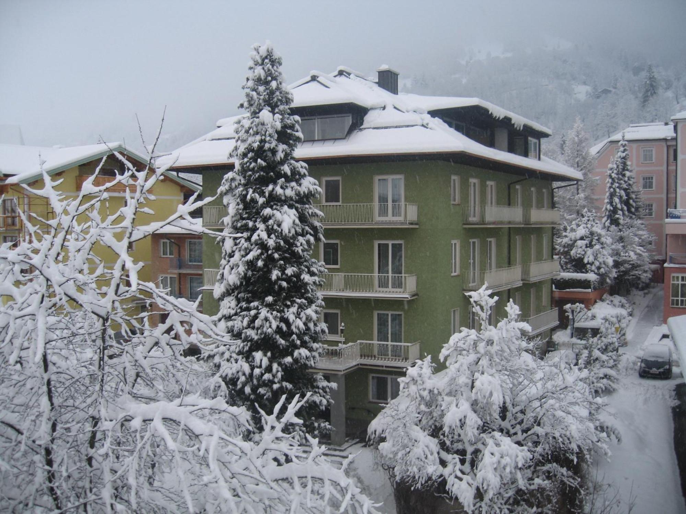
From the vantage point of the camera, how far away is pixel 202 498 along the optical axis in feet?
16.1

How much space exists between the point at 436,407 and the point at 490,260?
1398 cm

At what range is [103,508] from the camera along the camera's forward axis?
4.87 metres

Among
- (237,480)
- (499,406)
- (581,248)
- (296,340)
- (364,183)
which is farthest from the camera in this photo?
(581,248)

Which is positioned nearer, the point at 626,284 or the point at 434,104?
the point at 434,104

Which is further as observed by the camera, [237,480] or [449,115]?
[449,115]

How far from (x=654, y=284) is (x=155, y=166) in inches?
2239

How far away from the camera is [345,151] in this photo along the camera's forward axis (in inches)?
949

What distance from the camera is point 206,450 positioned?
472cm

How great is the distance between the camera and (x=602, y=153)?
6512 centimetres

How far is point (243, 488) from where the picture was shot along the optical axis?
4844 mm

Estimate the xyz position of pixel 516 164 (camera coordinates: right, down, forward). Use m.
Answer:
(7.58, -4.06, 27.98)

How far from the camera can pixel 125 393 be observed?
5.29 m

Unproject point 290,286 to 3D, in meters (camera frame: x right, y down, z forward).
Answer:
(-1.58, 0.90, 19.11)

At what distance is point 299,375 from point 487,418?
20.1 feet

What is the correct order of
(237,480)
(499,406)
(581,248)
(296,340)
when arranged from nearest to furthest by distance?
1. (237,480)
2. (499,406)
3. (296,340)
4. (581,248)

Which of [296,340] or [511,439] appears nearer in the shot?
[511,439]

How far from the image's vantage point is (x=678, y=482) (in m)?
19.2

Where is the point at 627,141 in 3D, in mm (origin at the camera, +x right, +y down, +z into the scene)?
(27047, -11037, 60844)

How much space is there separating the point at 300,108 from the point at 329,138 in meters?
1.64

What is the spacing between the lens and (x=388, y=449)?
1627cm

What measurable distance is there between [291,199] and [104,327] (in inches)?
557

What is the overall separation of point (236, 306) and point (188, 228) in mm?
14013
